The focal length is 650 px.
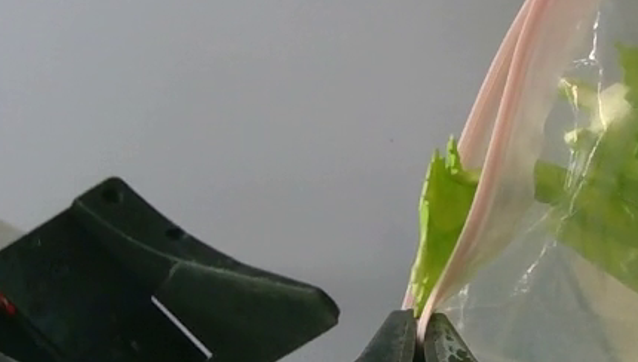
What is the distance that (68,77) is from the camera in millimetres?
556

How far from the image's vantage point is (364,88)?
56.2cm

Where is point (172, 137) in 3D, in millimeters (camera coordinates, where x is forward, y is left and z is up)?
(588, 124, 39)

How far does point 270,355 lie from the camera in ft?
0.840

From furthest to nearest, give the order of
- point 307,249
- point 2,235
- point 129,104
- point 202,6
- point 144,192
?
point 307,249 → point 144,192 → point 129,104 → point 202,6 → point 2,235

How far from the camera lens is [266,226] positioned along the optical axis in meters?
0.648

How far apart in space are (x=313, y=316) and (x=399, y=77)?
357 millimetres

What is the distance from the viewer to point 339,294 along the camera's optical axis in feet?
2.321

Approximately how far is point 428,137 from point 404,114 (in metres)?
0.034

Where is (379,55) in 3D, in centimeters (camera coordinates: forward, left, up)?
(54.4, -5.2, 10.7)

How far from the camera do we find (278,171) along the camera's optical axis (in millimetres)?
612

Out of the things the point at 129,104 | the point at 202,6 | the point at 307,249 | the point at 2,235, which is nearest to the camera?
the point at 2,235

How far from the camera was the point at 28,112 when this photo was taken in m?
0.574

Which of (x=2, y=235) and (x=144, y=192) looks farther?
(x=144, y=192)

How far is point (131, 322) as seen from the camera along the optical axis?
268mm

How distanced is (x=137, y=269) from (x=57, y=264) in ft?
0.093

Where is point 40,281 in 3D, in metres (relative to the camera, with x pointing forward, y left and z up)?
(0.260, 0.101, -0.037)

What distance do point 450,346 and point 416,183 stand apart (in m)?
0.516

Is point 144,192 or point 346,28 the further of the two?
point 144,192

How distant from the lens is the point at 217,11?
20.55 inches

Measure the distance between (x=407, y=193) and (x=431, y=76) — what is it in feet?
0.419

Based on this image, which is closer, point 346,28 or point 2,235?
point 2,235
